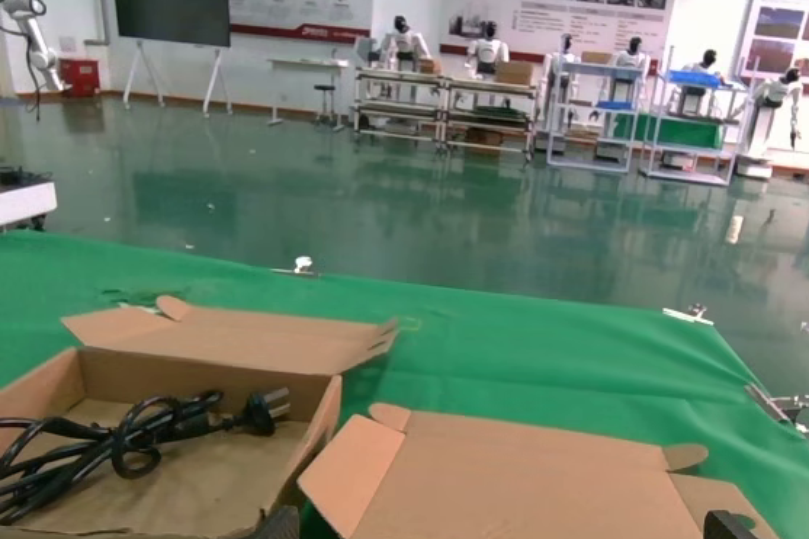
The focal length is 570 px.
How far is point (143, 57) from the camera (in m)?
6.323
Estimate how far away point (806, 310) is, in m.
3.270
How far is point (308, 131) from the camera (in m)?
6.594
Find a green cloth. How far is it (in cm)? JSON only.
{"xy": [596, 369], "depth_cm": 67.9}
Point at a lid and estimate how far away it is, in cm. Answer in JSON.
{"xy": [230, 337], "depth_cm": 62.2}
